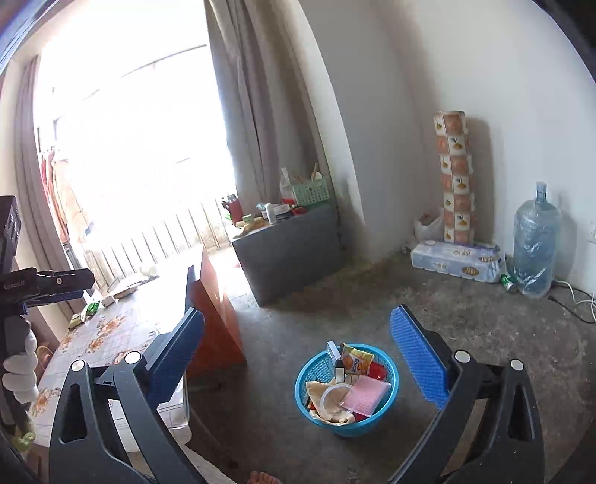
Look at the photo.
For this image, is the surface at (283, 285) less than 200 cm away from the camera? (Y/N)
Y
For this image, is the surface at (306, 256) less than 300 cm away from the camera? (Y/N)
Y
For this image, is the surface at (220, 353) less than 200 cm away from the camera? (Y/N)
Y
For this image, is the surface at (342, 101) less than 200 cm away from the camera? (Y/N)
Y
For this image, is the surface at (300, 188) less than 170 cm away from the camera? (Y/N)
Y
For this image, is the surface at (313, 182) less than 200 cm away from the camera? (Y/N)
Y
